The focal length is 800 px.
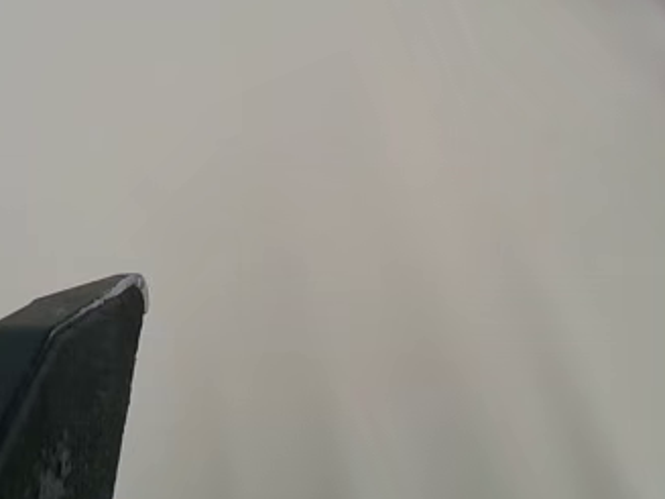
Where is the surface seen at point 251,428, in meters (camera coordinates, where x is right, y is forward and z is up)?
(-0.016, 0.164, -0.036)

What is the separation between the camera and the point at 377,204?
209 millimetres

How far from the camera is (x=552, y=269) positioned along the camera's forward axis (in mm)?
202

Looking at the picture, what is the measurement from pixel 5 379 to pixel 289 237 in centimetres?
13.3

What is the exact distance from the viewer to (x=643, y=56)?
0.266 metres

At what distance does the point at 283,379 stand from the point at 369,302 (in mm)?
29

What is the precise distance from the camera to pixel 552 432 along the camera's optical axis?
0.173 meters

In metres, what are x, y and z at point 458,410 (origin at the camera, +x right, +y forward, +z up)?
(0.027, 0.174, -0.034)

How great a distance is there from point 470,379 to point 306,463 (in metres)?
0.042

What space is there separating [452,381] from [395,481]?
0.089 ft

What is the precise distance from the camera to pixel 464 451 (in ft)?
0.552

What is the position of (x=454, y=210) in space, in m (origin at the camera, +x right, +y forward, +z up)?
(0.032, 0.210, 0.010)

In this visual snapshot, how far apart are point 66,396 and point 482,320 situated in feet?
0.425

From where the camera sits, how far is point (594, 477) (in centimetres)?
16.8

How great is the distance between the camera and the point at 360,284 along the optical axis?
192 millimetres

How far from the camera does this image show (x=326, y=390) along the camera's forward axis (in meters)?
0.173

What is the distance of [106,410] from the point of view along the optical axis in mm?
87
